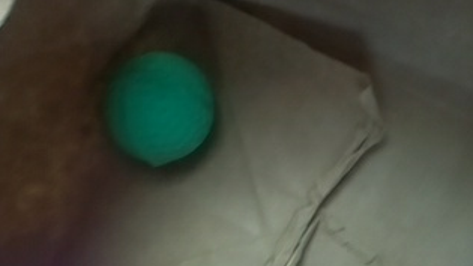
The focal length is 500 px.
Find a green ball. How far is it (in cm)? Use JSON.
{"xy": [161, 95], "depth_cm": 19.2}
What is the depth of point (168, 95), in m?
0.193
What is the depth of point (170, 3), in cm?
22.0
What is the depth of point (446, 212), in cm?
19.6
